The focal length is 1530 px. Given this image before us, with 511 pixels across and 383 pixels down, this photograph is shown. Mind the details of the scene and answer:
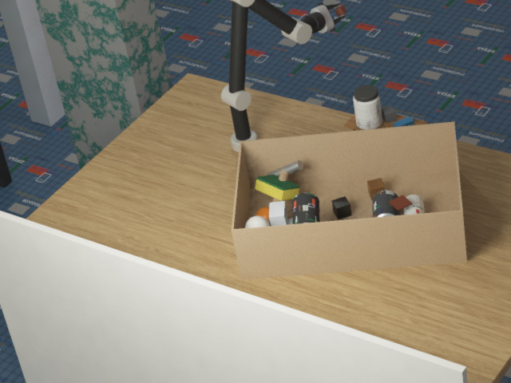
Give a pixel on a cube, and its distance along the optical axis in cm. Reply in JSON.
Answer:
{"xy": [375, 187], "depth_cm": 425.7}

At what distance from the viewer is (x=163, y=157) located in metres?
4.60

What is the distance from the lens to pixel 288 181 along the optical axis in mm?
4261

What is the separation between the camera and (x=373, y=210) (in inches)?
163.79

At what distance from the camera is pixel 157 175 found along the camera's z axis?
178.20 inches

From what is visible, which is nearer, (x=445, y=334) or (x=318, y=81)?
(x=445, y=334)

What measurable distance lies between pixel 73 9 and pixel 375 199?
56.50 inches

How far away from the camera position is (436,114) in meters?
5.97

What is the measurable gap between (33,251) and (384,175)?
3.312ft

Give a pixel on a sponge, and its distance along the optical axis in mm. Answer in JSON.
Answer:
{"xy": [277, 187], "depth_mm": 4205}

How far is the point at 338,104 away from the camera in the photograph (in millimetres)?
6131

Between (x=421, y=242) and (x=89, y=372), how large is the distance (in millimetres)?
1075

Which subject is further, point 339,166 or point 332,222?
point 339,166

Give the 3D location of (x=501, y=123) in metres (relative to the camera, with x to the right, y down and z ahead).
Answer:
(0.940, -0.261, 5.866)

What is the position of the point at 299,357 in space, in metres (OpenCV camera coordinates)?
(0.107, 0.411, 3.780)

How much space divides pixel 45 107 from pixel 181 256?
220.0 centimetres

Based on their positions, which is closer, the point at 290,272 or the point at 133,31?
the point at 290,272

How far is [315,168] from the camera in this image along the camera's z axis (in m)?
4.35

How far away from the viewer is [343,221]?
3.95 m
